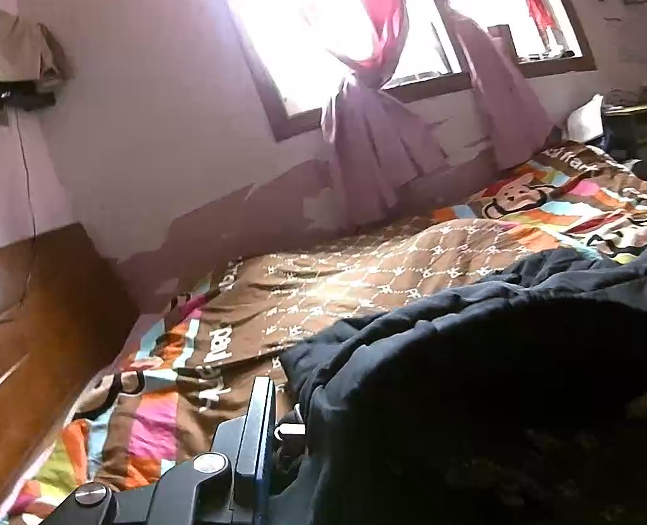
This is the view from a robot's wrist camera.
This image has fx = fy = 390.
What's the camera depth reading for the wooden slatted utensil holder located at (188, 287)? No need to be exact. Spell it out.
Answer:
not in the image
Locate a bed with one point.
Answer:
(393, 268)
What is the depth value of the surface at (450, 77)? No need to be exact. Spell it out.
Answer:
one hundred forty-six centimetres
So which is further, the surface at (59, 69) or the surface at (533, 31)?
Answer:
the surface at (533, 31)
